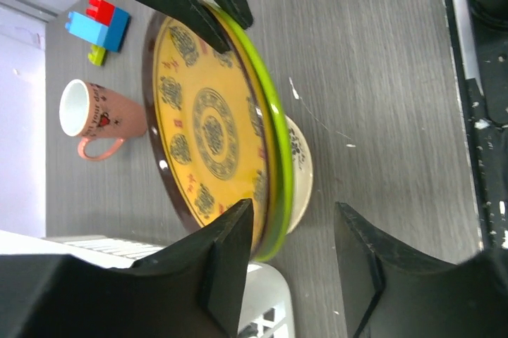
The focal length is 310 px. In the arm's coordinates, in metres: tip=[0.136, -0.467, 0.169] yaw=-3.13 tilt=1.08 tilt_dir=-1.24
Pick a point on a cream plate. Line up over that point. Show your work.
Cream plate: at (303, 165)
Spot straight below the gripper: (291, 207)
Gap right in the picture ≈ -0.067 m, ignoring height (the point only appears right of the landing spot because of the viewpoint)
Gap up in the picture ≈ 0.041 m
Picture right, in the arm's axes = (cos(yaw), sin(yaw)) = (cos(-3.13), sin(-3.13)) = (-1.000, -0.012)
Picture up, in the arm's axes = (-sin(yaw), cos(yaw)) = (0.012, -1.000)
Move = gap right × picture right + gap up × picture up = -0.067 × (-1.000, -0.012) + 0.041 × (0.012, -1.000) = (0.067, -0.040) m
Goal = tip + move = (0.136, -0.467) + (0.067, -0.040) = (0.203, -0.507) m
Distance to move = √(0.067² + (-0.040)²) = 0.078 m
Lined up before moving (within 0.02 m)? 0.078 ≥ 0.02, so no
